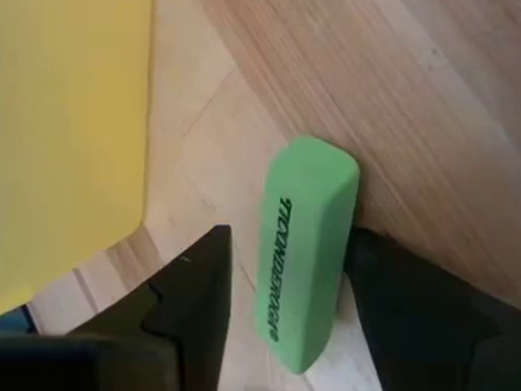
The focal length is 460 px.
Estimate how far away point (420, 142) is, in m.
0.08
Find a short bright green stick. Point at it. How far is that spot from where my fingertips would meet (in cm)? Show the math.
Where the fingertips would meet: at (293, 244), depth ~ 10.9 cm
Short bright green stick: at (299, 250), depth ~ 9.4 cm
Forward = object depth - fingertip depth = 9.4 - 10.9 = -1.5 cm
Right of the fingertips ~ 0.0 cm
Down from the fingertips ~ -0.1 cm
Total distance = sqrt(forward**2 + right**2 + down**2) = sqrt((-1.5)**2 + 0.0**2 + (-0.1)**2) = 1.5 cm
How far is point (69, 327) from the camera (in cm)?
26.3
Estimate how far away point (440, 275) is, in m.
0.08
